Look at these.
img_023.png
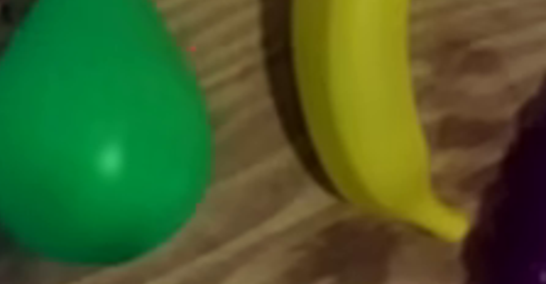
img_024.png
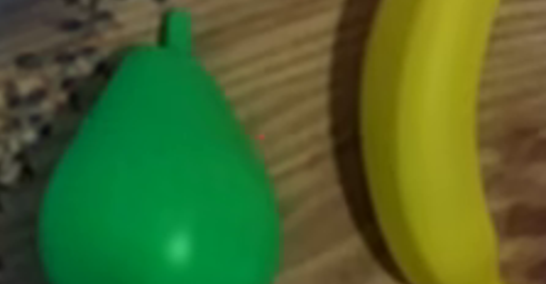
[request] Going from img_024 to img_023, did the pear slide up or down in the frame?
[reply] Up.
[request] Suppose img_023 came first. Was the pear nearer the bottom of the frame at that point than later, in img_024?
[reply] No.
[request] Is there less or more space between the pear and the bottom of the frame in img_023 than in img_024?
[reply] More.
